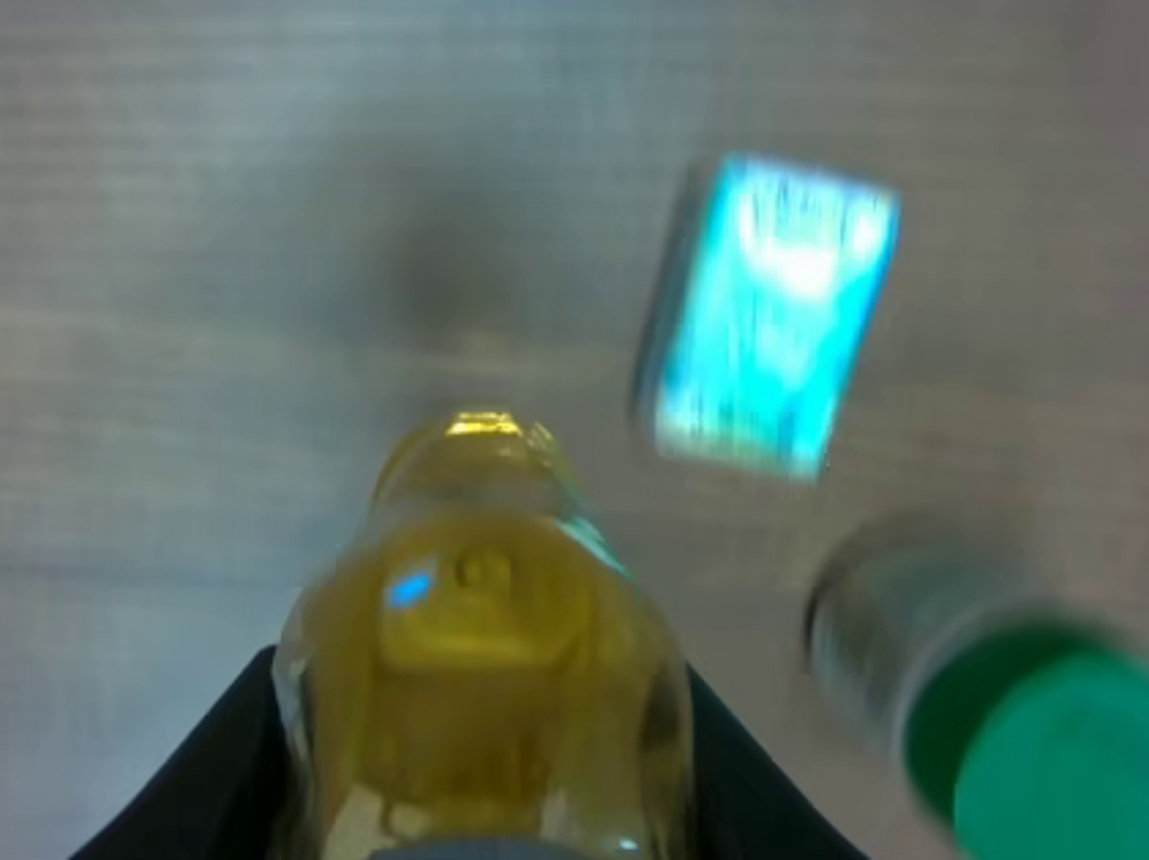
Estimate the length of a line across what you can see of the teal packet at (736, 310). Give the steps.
Actual size ≈ 5.7 cm
Endpoints: (659, 288), (858, 345)
Size in the image = √((858 - 659)² + (345 - 288)²) = 207 px
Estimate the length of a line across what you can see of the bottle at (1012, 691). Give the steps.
Actual size ≈ 6.2 cm
Endpoints: (925, 806), (1072, 613)
Size in the image = √((1072 - 925)² + (806 - 613)²) = 243 px
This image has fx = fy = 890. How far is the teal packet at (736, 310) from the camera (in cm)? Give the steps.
Depth = focal length · actual size / size in the image = 890 · 5.7 / 207 = 24.5 cm
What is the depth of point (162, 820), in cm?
6.1
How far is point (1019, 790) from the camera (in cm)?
20.3
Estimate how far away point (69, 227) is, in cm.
24.1
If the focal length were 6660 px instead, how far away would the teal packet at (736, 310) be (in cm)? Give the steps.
Depth = focal length · actual size / size in the image = 6660 · 5.7 / 207 = 183.4 cm
